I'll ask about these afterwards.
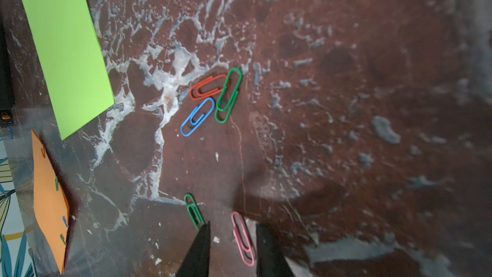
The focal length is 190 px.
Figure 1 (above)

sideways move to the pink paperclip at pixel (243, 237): Right: 0.6 cm
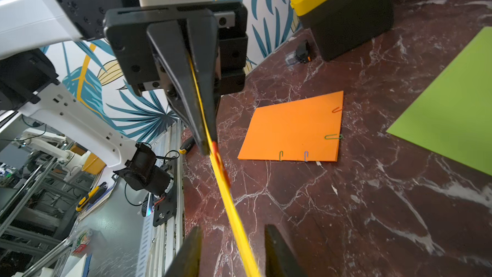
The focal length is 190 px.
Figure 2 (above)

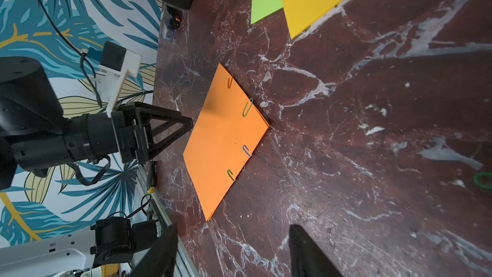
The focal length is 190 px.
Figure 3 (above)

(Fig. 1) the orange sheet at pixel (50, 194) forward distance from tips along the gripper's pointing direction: 16.0 cm
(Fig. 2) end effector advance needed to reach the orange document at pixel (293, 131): 28.0 cm
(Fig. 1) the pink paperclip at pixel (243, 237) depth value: 10.5 cm
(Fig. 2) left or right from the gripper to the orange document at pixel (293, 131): Right
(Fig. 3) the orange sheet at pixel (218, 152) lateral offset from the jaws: Left: 2.6 cm
